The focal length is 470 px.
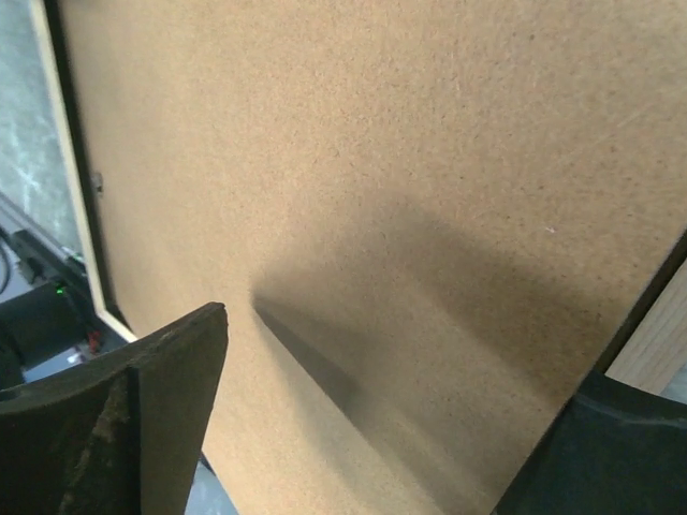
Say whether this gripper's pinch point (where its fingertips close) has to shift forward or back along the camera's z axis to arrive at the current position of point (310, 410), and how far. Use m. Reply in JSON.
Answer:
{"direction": "forward", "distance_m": 0.026}

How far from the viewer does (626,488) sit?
60mm

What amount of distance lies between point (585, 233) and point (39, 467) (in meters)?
0.097

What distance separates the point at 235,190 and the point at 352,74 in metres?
0.075

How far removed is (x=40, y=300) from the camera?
40.8cm

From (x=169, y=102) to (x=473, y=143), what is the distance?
14.4cm

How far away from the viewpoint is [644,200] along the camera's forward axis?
79 mm

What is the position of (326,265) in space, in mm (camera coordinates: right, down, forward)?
(-5, 2, 146)

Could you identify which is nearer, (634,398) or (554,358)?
(634,398)

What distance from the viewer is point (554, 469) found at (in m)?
0.079

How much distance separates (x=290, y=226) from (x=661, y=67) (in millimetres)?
109

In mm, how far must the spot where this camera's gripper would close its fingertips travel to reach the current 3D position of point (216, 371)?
42

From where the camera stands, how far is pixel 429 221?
113 mm

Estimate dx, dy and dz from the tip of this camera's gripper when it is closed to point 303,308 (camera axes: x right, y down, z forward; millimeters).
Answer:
(-14, 0, 12)

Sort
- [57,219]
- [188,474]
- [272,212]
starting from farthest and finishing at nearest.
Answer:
[57,219]
[272,212]
[188,474]

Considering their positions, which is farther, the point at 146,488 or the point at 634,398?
the point at 146,488

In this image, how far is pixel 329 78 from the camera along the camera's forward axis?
123 mm

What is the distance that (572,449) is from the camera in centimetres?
7.3

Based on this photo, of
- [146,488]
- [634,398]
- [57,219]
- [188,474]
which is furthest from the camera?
[57,219]

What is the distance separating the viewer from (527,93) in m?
0.088

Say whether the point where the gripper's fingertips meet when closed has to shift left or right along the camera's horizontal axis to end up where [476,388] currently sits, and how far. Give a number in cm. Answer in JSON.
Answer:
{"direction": "right", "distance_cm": 3.3}

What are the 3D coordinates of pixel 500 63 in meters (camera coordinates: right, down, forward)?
(0.031, -0.038, 0.090)

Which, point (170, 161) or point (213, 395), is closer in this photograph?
point (213, 395)

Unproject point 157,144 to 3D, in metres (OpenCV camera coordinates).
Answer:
(-0.086, -0.052, 0.217)

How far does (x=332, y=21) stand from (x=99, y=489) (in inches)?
4.34

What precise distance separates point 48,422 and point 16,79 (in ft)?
1.233

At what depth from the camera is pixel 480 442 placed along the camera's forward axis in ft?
0.389
